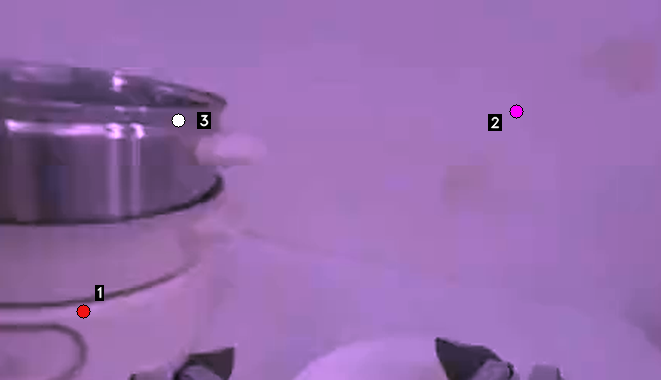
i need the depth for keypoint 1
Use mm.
336
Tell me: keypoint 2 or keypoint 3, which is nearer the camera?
keypoint 3
